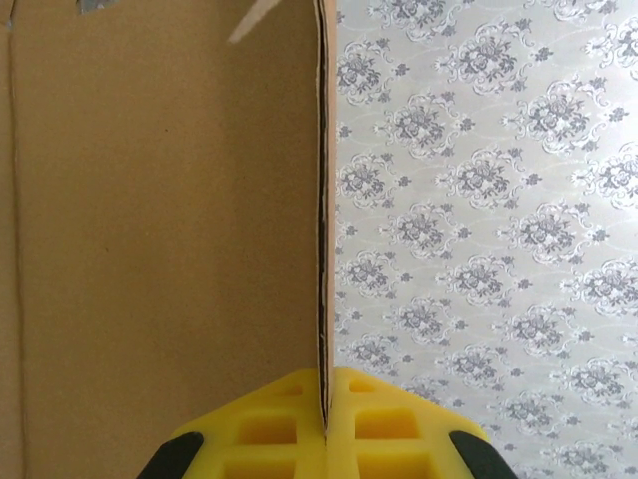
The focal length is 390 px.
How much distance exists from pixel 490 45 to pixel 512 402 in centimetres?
41.1

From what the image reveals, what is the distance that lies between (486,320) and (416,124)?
0.24m

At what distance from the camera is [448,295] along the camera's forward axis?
463 mm

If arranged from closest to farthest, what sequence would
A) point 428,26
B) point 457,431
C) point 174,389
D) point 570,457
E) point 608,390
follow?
point 457,431 < point 174,389 < point 428,26 < point 608,390 < point 570,457

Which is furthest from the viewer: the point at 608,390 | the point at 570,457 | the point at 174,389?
the point at 570,457

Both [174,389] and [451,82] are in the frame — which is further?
[451,82]

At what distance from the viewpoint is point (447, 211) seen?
0.43m

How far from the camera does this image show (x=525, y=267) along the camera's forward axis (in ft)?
1.39

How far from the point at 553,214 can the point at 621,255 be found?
7.8cm

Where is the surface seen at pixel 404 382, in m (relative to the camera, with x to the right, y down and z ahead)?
(0.115, 0.192, 0.522)

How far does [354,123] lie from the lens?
433 millimetres

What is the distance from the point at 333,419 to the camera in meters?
0.07

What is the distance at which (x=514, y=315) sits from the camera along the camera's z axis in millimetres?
445

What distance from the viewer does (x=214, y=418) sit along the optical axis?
69 mm

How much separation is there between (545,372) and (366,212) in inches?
11.13

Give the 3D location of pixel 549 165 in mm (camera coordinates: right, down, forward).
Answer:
(230, -74, 385)

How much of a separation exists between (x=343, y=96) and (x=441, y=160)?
0.13 metres

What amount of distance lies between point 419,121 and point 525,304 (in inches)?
9.31

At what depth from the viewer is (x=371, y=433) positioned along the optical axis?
72 millimetres

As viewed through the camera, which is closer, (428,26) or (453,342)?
(428,26)

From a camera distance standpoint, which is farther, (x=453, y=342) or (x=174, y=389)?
(x=453, y=342)

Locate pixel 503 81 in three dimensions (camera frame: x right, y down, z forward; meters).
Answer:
(0.179, -0.153, 0.375)

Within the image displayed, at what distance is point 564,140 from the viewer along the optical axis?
375 millimetres
